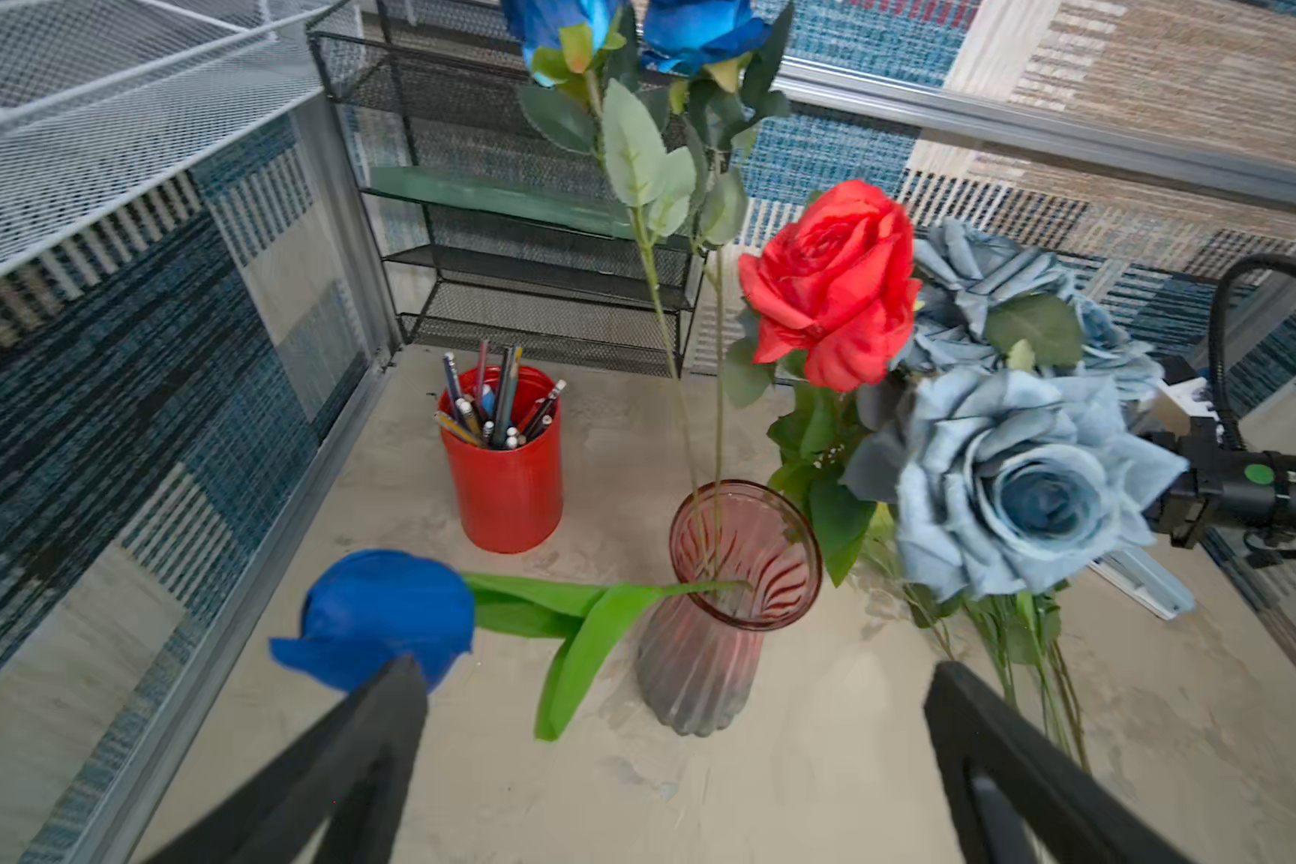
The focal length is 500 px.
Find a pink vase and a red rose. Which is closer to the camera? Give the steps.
Pink vase: pixel (701, 643), depth ≈ 33.5 cm
Red rose: pixel (831, 290), depth ≈ 22.4 cm
Depths: 22.4 < 33.5
Closer to the camera: red rose
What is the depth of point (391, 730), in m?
0.076
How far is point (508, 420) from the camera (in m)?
0.470
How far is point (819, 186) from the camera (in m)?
0.595
